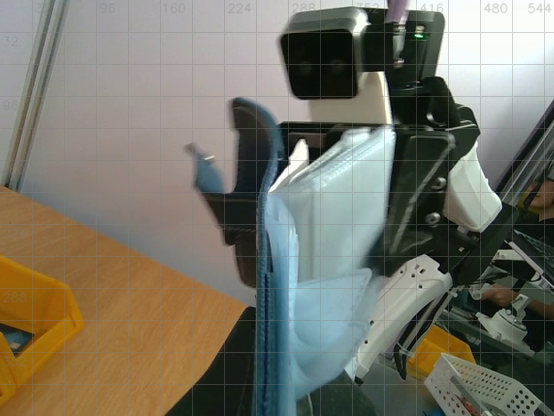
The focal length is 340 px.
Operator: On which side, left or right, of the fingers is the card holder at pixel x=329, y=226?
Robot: right
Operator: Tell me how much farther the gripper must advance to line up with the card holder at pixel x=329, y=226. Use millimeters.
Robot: 25
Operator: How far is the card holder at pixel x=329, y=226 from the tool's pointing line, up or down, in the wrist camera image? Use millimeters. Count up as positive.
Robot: +18
